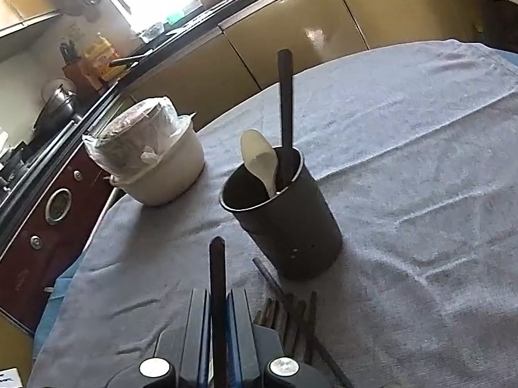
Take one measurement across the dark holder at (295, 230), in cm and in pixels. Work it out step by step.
Physical span ≈ 7.1 cm
Opposite edges: (249, 235), (323, 197)
Span in the image = √((323 - 249)² + (235 - 197)²) = 83 px
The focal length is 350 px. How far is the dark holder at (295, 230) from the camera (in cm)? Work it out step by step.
Depth = focal length · physical span / span in the image = 350 · 7.1 / 83 = 29.9 cm
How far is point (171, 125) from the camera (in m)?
0.58
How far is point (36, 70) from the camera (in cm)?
167.0
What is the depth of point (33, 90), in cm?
160.9
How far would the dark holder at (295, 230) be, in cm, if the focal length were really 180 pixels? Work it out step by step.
Depth = focal length · physical span / span in the image = 180 · 7.1 / 83 = 15.4 cm
